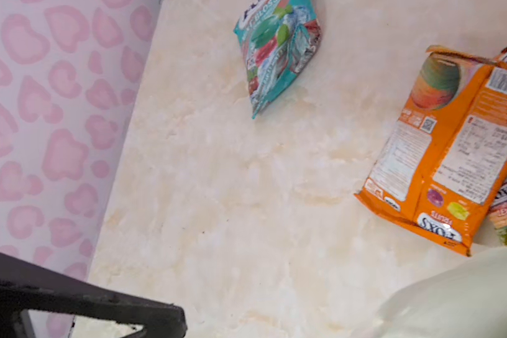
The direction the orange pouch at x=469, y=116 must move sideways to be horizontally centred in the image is left.
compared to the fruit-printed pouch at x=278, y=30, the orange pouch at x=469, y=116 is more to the right in this shot.
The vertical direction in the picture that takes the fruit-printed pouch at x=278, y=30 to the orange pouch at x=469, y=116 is down.
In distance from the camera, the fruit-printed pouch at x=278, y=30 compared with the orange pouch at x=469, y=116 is farther.
